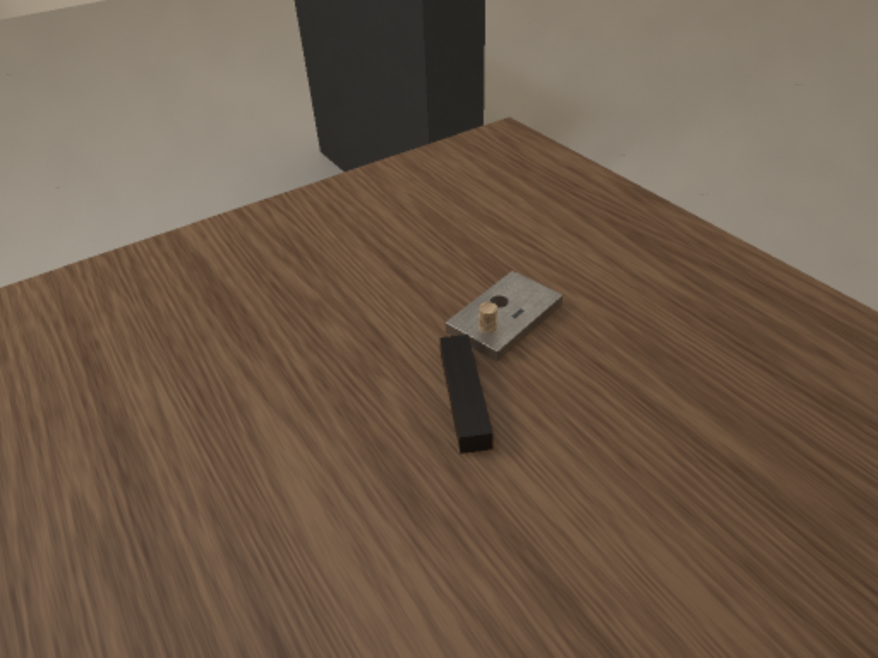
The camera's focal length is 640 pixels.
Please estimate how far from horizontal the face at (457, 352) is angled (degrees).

0 degrees

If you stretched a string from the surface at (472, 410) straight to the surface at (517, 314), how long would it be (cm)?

14.2 centimetres

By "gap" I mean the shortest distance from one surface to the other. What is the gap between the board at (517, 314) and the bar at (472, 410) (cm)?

0.5 centimetres

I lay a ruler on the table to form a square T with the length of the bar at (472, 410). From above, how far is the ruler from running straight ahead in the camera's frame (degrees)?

82 degrees

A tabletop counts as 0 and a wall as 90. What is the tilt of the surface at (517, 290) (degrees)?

1 degree

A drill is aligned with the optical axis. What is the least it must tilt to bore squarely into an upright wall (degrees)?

42 degrees

